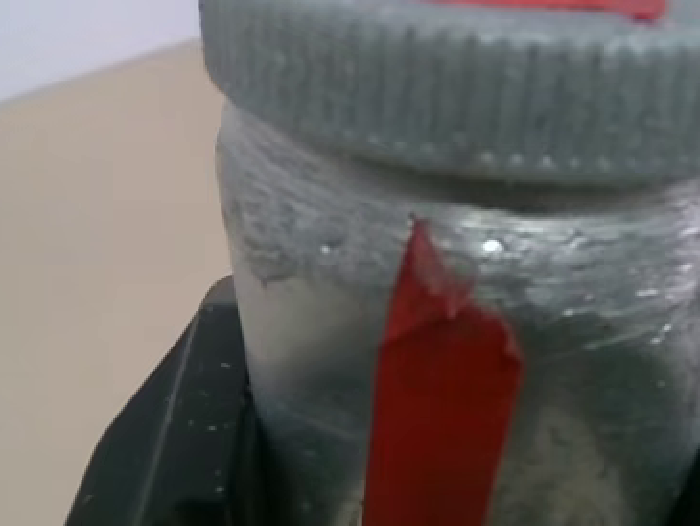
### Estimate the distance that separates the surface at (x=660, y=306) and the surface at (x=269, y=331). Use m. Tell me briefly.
From the surface at (x=660, y=306) to the surface at (x=269, y=331) it is 0.030 meters.

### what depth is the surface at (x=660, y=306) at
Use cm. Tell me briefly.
The distance between the lens and the surface at (x=660, y=306) is 5.5 centimeters.

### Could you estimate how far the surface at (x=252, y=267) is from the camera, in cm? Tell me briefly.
From where the picture was taken, the surface at (x=252, y=267) is about 6.1 centimeters away.

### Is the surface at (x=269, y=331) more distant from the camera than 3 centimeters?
Yep

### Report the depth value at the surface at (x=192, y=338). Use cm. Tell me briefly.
The surface at (x=192, y=338) lies at roughly 7.3 centimeters from the camera.

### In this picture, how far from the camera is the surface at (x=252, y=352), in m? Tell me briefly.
The surface at (x=252, y=352) has a depth from the camera of 0.064 meters.

